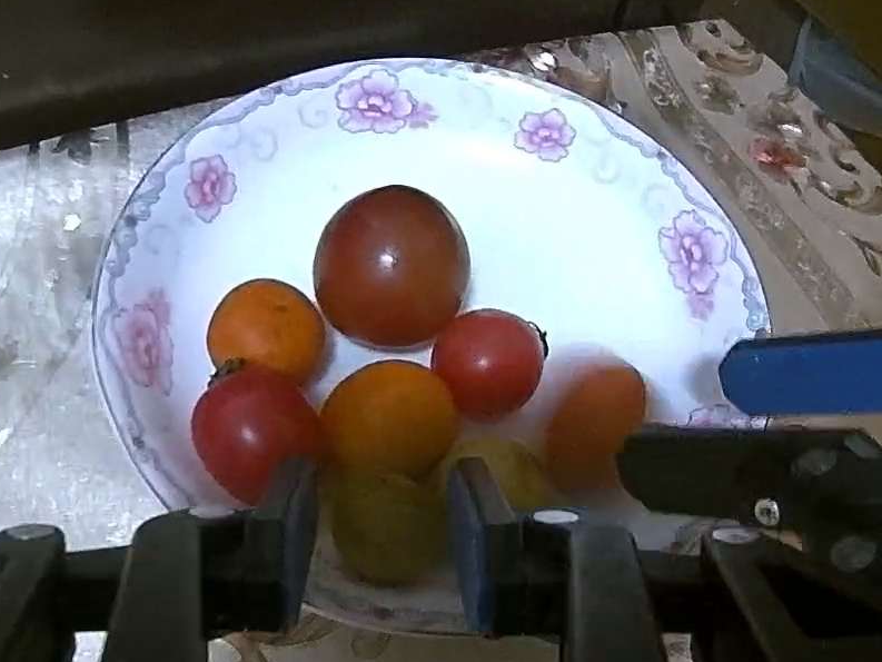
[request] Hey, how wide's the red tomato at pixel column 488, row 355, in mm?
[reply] 28 millimetres
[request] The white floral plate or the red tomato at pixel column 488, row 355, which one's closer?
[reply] the red tomato
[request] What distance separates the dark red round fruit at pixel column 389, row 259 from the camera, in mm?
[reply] 206 millimetres
